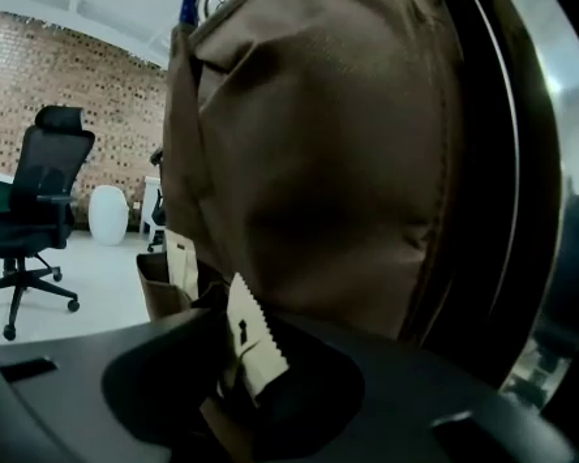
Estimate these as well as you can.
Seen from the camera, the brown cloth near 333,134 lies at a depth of 5.9 centimeters.
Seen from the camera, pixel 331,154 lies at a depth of 6.2 centimeters.
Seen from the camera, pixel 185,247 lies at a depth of 15.9 centimeters.
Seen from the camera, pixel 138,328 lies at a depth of 6.3 centimeters.
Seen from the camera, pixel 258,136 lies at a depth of 7.0 centimeters.
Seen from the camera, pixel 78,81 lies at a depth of 101.7 centimeters.
